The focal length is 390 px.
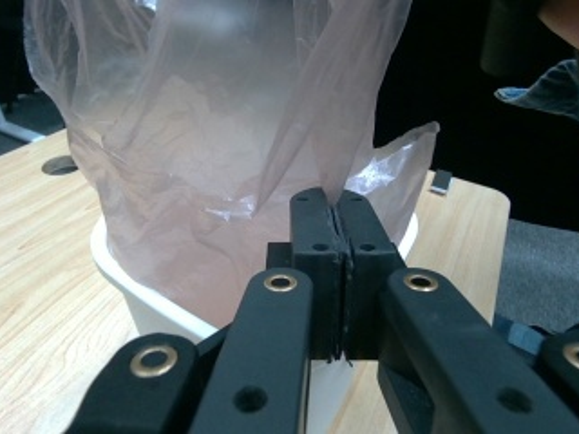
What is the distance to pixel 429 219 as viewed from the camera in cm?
44.9

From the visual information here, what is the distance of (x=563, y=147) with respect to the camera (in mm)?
1023

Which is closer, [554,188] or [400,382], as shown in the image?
[400,382]

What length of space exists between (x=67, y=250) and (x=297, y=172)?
33.2cm

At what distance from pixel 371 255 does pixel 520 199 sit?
1253 millimetres

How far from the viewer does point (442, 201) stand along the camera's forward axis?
1.568 feet

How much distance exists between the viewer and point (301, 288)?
7.2 cm

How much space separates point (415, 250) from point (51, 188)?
1.362ft

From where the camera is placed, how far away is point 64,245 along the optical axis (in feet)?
1.265

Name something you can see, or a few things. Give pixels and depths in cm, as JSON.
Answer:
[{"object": "bin", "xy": [120, 275], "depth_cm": 16.9}, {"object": "bag", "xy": [210, 136], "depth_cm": 13.1}]

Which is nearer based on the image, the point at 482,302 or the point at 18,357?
the point at 18,357

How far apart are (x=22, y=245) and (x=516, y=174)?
1.163 m

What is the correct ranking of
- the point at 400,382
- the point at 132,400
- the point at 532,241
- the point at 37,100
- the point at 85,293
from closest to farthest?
the point at 132,400 → the point at 400,382 → the point at 85,293 → the point at 532,241 → the point at 37,100

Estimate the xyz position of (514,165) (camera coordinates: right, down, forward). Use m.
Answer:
(0.630, -0.144, 1.084)

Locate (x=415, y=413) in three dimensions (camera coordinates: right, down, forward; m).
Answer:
(0.022, 0.035, 0.069)

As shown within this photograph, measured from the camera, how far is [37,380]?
0.912 feet

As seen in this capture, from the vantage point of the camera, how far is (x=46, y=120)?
191.3cm

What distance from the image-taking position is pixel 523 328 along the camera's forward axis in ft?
1.332
